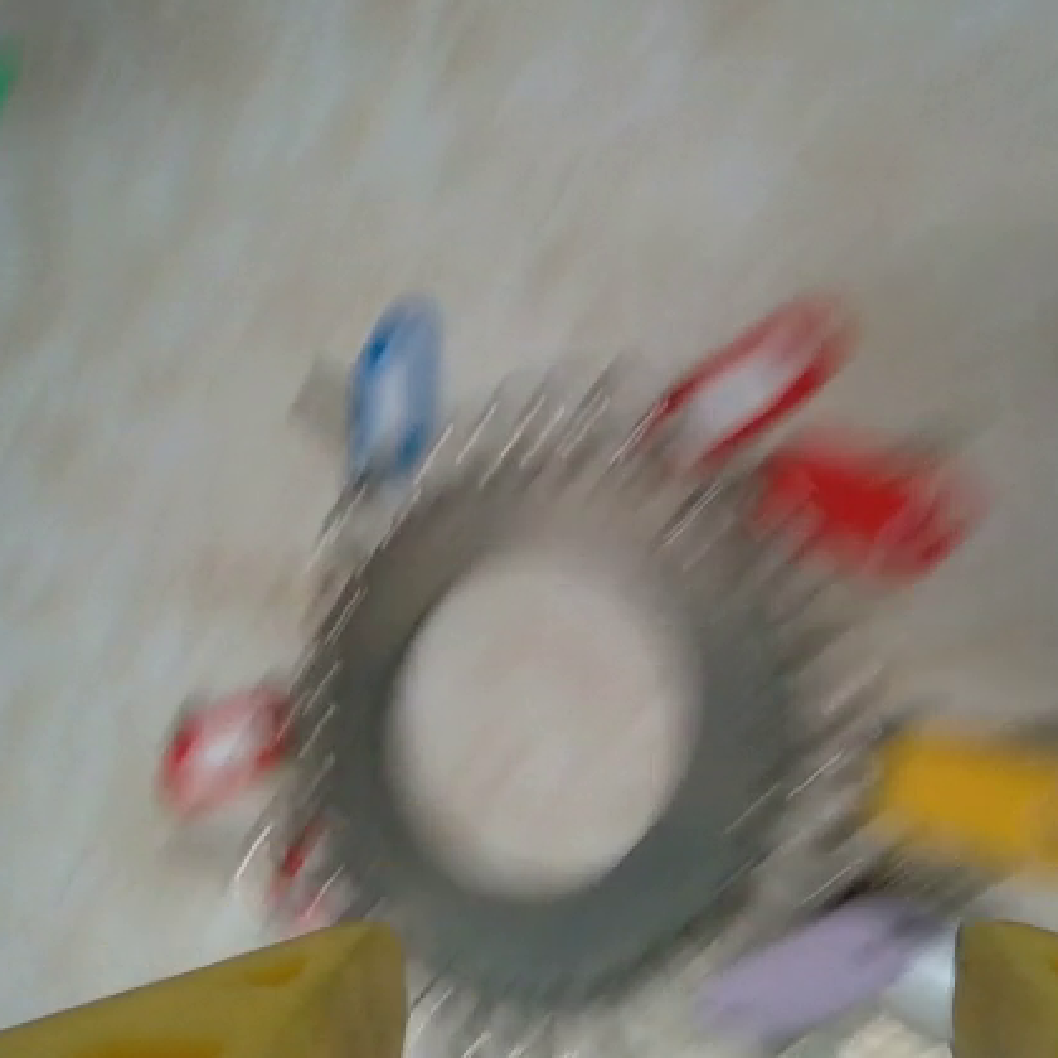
Query: Would you be wrong to say the purple tag @ x=855, y=950 is in neither the centre nor the right of the picture?
Options: no | yes
Result: yes
Query: Taking max over x of the image's centre point and the purple tag @ x=855, y=950, which would be picked, the object or the centre?
Options: the object | the centre
Result: the object
